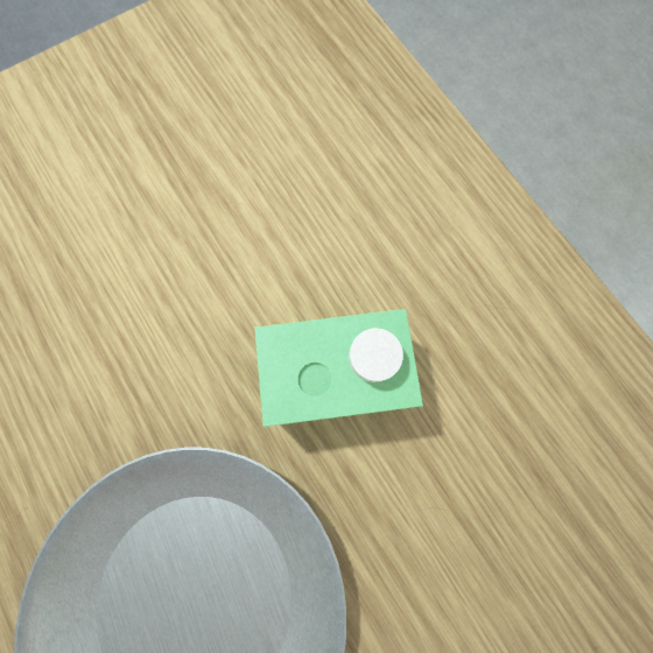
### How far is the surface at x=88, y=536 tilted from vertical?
64 deg

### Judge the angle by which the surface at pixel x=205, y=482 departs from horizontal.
22 deg

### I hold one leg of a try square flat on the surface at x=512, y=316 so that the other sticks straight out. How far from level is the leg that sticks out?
90 deg

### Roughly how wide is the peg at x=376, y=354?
3 cm

